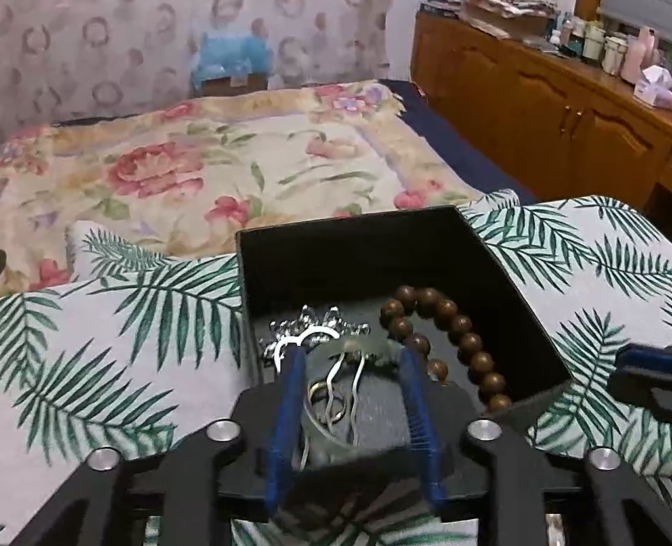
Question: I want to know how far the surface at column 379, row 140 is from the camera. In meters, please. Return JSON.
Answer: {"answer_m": 1.054}

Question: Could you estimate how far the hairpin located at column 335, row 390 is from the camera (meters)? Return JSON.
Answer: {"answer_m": 0.198}

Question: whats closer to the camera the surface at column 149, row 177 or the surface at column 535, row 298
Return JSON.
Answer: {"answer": "surface at column 535, row 298"}

